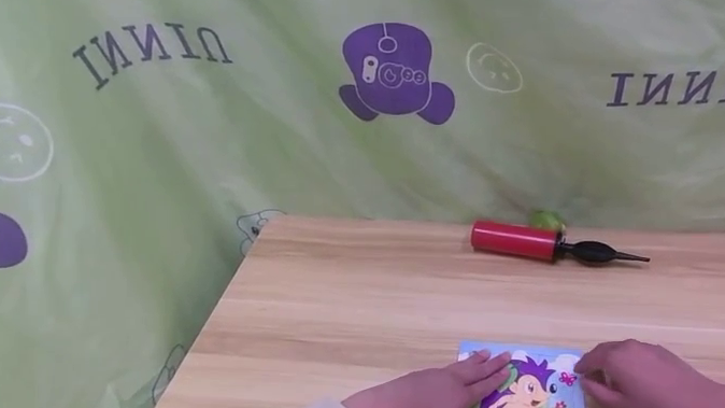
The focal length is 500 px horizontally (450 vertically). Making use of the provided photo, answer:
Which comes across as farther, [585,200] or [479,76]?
[585,200]

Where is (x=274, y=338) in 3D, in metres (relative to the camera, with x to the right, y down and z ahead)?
(-0.110, 0.190, 0.663)

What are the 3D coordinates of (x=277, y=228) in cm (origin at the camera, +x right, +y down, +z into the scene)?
(-12.9, 4.4, 83.1)

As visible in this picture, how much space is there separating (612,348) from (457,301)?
0.24m

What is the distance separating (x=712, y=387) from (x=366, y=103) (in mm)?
486

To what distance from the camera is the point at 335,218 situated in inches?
32.26

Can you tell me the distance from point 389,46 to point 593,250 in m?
0.39

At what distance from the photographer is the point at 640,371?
0.40 m

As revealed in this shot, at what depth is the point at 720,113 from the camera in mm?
494

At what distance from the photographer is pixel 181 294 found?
2.427 feet

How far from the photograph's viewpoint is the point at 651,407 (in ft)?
1.25

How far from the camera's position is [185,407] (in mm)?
619

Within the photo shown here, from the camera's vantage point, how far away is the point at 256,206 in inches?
32.71

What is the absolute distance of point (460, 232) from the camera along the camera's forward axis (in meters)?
0.74

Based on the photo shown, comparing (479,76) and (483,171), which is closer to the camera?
(479,76)

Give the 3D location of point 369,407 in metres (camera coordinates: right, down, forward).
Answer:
(0.006, 0.203, 0.446)

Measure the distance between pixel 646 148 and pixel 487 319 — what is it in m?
0.30

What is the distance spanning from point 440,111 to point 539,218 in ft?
0.75

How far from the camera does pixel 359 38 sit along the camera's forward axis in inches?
22.41

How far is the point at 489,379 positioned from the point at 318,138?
41.4cm
